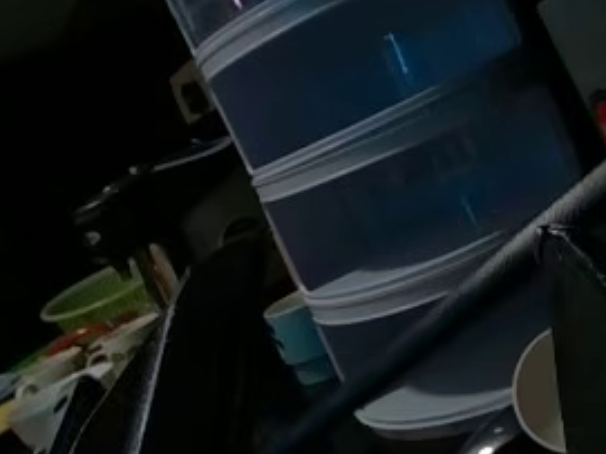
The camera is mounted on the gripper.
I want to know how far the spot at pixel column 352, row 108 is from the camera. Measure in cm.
59.1 cm
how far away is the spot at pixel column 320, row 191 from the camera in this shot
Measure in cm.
62.1 cm
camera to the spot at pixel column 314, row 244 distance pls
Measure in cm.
64.2 cm
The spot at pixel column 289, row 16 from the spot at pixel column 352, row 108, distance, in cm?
7.4 cm
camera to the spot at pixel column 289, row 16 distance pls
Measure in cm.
58.4 cm
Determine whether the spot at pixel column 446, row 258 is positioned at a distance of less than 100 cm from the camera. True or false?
true
